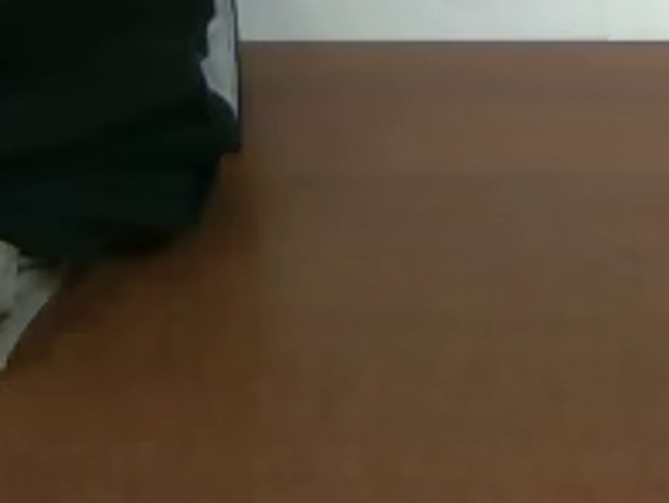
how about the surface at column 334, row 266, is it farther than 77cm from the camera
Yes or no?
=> No
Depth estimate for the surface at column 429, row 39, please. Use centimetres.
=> Roughly 62.6cm from the viewpoint.
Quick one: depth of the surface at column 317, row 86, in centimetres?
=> The depth is 58.7cm.
